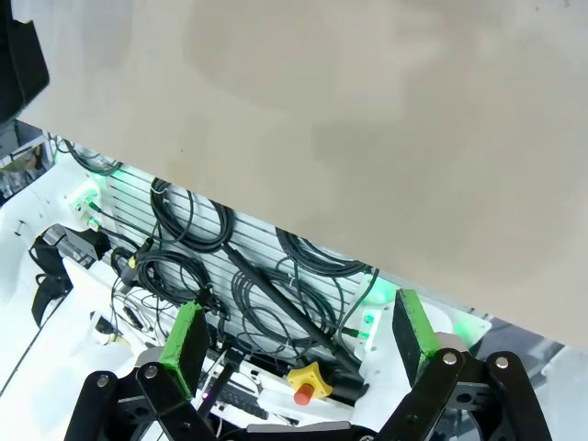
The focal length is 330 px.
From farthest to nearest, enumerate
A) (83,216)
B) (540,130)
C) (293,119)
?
(83,216) > (293,119) > (540,130)

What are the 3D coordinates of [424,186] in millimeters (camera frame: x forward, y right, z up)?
(263, 116, 35)

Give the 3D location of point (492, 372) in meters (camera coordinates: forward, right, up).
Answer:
(0.079, 0.061, -0.043)

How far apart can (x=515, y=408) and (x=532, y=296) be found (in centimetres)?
25.4

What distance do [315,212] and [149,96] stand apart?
254mm

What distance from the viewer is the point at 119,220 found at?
67.4cm

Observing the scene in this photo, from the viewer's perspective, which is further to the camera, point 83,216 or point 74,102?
point 83,216

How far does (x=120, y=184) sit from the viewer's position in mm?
607

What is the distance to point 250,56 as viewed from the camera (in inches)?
11.03

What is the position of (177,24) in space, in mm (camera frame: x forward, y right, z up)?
(296, -114, 216)

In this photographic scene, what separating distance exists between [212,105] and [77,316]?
0.815 m

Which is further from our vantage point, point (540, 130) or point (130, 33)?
point (130, 33)

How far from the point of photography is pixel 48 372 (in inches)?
27.77

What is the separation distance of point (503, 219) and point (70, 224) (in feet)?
2.499

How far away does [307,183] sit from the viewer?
1.063 ft

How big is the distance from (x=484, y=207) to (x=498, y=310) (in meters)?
0.116

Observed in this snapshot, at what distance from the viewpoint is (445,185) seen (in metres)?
0.252

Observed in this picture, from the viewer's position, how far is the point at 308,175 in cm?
31.9

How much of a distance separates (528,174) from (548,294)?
12.3 centimetres

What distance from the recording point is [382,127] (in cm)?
25.5

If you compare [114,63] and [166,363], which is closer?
[166,363]

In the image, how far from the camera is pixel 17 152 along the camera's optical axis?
3.746ft

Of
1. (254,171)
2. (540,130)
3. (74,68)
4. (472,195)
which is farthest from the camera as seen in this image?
(74,68)
